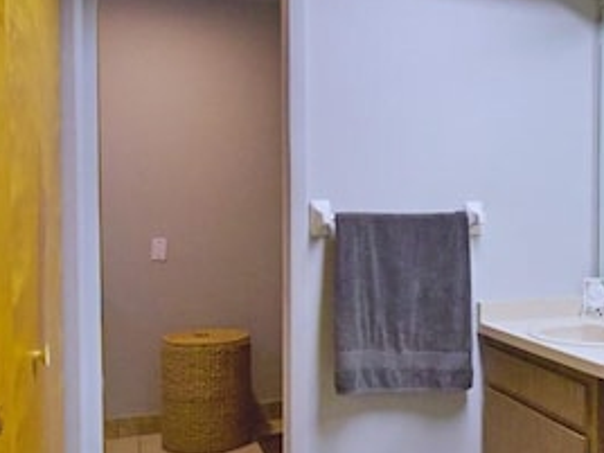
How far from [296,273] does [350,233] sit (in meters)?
0.25

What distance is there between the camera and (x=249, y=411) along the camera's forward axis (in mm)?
3708

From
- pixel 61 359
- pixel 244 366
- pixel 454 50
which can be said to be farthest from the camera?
pixel 244 366

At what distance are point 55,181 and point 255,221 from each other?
2.17m

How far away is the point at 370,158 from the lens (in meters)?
2.53

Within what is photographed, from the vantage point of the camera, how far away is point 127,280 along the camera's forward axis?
399 cm

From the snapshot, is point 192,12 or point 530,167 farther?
point 192,12

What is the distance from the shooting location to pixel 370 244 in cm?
248

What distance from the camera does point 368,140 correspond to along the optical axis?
99.6 inches

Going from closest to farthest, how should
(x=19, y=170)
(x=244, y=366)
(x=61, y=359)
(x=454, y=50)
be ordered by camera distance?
(x=19, y=170) → (x=61, y=359) → (x=454, y=50) → (x=244, y=366)

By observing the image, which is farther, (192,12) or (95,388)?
(192,12)

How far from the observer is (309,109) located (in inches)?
97.9

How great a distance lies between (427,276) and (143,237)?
200cm

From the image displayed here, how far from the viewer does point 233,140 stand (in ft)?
13.3

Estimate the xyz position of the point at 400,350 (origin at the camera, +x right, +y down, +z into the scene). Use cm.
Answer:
(38, 47, 249)

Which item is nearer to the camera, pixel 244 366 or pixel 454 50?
pixel 454 50

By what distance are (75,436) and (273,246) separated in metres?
2.05

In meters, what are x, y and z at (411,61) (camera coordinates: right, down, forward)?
(0.43, -0.63, 2.56)

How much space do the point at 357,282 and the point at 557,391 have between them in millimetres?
811

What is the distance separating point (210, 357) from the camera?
3.60 metres

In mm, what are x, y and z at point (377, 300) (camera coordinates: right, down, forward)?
(293, 278, 2486)

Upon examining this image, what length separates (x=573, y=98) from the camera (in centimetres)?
270

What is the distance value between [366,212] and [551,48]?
42.6 inches
